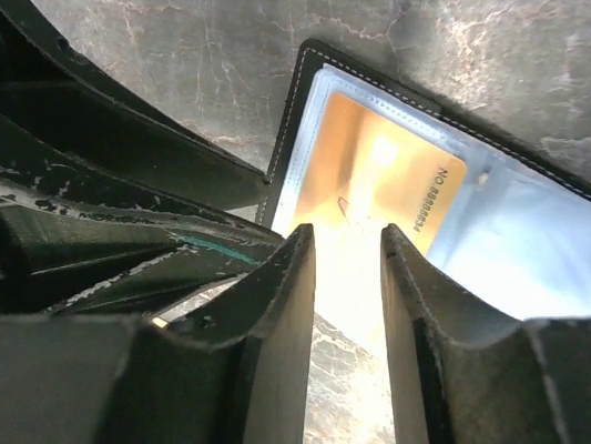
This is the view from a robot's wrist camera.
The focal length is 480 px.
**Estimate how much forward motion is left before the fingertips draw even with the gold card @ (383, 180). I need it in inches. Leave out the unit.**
0.9

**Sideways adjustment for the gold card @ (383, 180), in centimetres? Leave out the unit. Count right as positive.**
1.2

